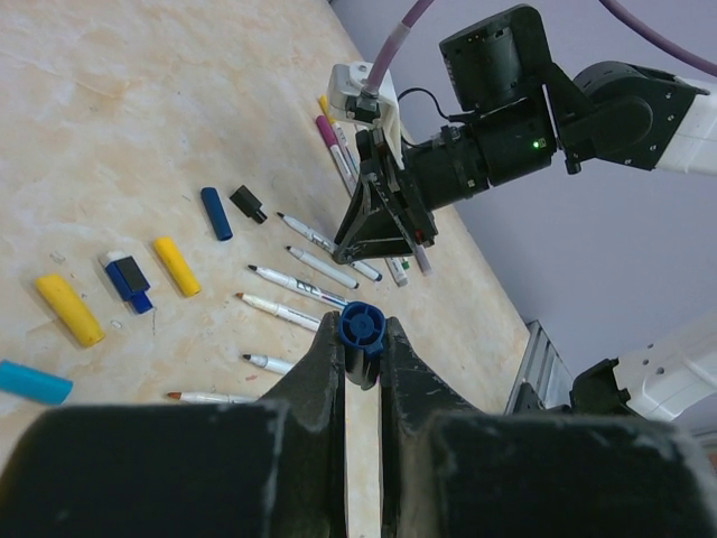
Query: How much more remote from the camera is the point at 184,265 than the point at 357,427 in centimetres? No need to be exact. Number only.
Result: 19
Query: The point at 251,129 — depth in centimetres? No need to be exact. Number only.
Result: 43
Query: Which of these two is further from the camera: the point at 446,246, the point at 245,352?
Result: point at 446,246
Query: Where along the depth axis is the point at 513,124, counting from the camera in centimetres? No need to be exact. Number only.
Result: 32
